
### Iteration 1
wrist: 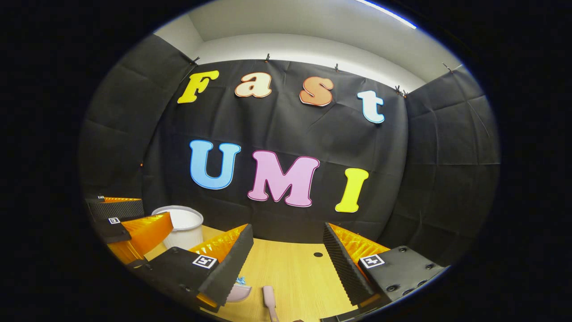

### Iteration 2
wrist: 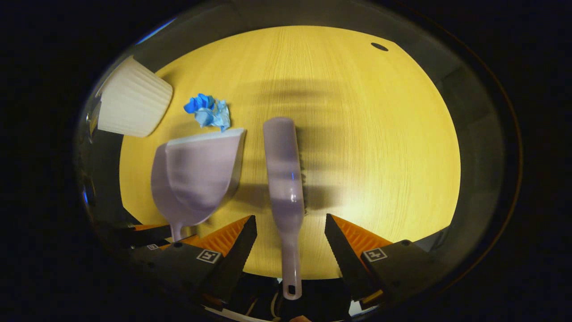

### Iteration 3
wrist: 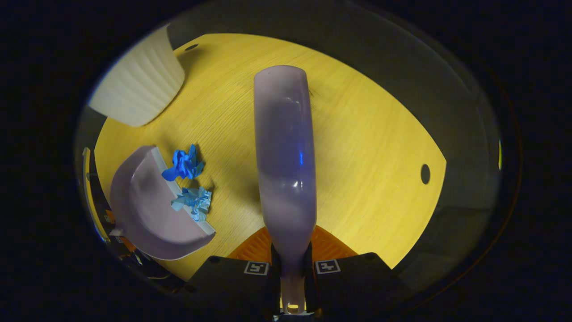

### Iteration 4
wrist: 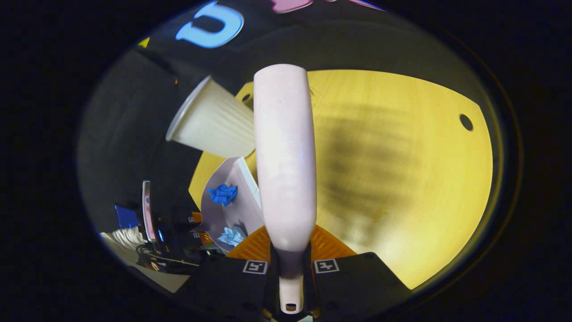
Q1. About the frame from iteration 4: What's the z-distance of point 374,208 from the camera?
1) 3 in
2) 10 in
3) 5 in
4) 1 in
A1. 2)

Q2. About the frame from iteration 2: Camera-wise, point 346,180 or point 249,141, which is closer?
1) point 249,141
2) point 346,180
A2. 2)

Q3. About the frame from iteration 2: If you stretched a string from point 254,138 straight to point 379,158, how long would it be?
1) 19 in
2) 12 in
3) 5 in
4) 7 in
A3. 4)

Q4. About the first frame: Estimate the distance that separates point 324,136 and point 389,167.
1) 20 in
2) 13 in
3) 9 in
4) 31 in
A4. 1)

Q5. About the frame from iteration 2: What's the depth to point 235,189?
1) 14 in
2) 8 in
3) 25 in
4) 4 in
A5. 2)

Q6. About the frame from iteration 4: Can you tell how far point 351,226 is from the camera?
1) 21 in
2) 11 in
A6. 2)

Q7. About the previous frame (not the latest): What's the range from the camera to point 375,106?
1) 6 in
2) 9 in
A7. 2)

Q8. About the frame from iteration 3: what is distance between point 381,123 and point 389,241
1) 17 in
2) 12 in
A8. 2)

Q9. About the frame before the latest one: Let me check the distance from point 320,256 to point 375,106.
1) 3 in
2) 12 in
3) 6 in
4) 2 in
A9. 2)

